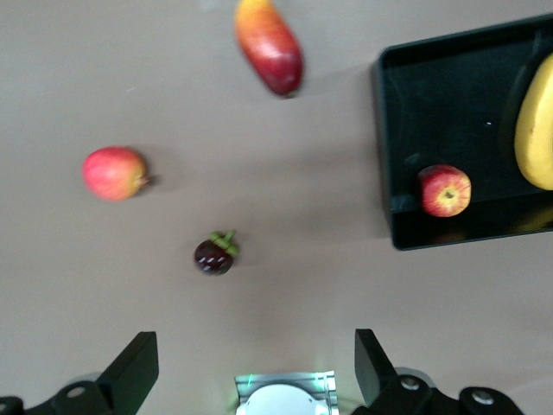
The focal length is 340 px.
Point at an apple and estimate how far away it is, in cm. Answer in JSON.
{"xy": [446, 188], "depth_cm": 42.9}
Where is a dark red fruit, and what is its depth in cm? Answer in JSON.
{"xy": [216, 252], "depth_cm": 50.4}
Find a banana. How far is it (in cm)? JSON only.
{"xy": [534, 121], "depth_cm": 42.1}
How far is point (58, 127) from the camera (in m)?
0.49
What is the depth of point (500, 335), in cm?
58.4
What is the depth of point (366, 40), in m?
0.43
